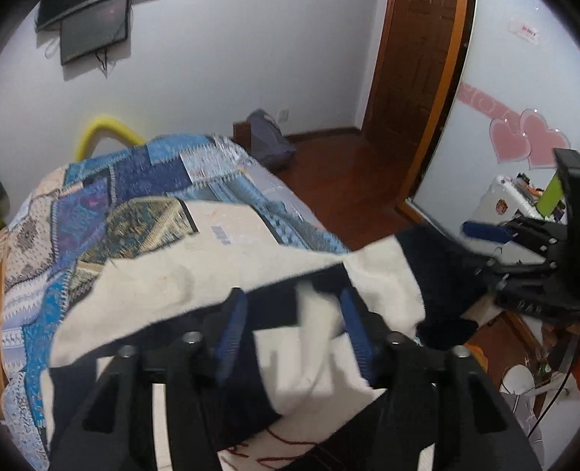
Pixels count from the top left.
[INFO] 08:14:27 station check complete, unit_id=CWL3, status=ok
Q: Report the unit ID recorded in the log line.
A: The unit ID in the log line is CWL3.
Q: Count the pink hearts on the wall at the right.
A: There are two pink hearts on the wall.
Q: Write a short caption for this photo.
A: Robot grippers over clothing on a patchwork-covered bed
Q: Find the depth of the wooden door at (414,68). Measure in inches. Tell me briefly.
A: That's 50.1 inches.
Q: Calculate the distance from the spot at (158,260) to the wooden door at (414,68). Measure in inches. Tell me briefly.
A: ~80.6 inches
Q: camera distance: the spot at (247,98) less than the spot at (302,277)? (Y/N)
A: N
Q: Can you tell me whether the spot at (331,305) or the patchwork quilt at (117,188) is closer to the camera? Tell me briefly.
A: The spot at (331,305) is the nearer one.
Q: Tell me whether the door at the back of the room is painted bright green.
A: No, it's brown.
